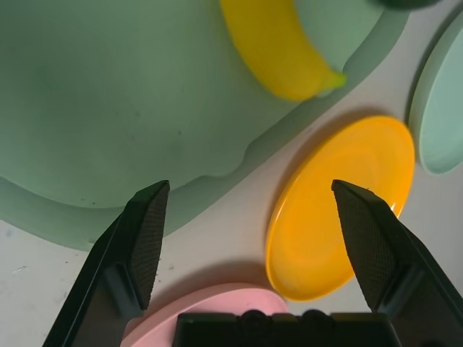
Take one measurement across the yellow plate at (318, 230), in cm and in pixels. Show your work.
Actual span ≈ 18.2 cm
Edges: (275, 289), (399, 122)
Span in pixels = √((399 − 275)² + (289 − 122)²) = 208 px
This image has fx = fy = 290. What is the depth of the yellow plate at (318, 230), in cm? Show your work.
Distance = focal length × actual span / span in pixels = 290 × 18.2 / 208 = 25.4 cm
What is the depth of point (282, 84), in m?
0.17
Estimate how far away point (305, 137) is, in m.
0.22
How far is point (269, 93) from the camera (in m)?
0.19
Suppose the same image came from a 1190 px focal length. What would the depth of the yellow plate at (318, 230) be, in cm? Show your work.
Distance = focal length × actual span / span in pixels = 1190 × 18.2 / 208 = 104.1 cm
